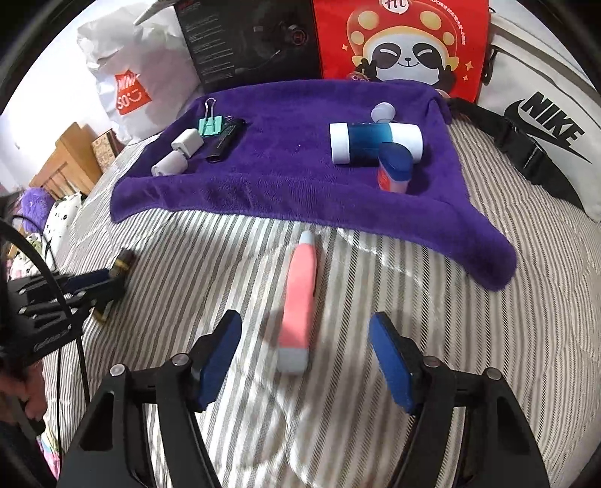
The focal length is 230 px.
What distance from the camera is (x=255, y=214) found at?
0.17 m

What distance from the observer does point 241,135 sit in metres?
0.24

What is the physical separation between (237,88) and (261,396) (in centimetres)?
37.2

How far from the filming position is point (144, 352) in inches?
5.20

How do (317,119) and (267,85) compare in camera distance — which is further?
(267,85)

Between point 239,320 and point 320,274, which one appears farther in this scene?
point 320,274

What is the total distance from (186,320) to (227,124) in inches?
9.81

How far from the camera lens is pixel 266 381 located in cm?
11.6

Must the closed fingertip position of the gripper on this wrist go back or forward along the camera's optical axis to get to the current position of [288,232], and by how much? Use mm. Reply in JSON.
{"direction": "forward", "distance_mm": 35}

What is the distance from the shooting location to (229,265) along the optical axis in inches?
6.26

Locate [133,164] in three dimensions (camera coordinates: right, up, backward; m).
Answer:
(-0.208, 0.109, -0.207)

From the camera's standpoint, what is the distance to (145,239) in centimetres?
19.0

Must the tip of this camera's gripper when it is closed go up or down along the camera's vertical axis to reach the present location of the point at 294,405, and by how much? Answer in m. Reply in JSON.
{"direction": "down", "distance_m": 0.046}

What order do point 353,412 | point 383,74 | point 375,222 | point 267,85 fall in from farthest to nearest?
point 267,85 > point 383,74 > point 375,222 > point 353,412

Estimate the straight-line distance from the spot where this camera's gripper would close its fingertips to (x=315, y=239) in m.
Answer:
0.06

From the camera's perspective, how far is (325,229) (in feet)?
0.53

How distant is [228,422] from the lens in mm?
105

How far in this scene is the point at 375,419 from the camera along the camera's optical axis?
0.10 metres

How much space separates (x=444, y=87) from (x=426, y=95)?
7.4 cm

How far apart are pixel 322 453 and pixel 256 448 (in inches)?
1.47

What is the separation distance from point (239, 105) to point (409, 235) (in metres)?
0.29

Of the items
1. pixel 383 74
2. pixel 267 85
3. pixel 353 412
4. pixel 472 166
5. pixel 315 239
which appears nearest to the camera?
pixel 353 412

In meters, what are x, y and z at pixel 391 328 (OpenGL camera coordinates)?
(0.039, -0.033, -0.095)

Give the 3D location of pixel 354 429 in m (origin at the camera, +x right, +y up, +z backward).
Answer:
(0.026, -0.093, -0.096)

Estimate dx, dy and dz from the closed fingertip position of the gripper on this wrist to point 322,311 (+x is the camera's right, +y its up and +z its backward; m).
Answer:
(0.009, 0.003, -0.004)

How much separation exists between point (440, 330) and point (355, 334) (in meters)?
0.05

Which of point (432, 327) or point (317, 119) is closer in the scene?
point (432, 327)
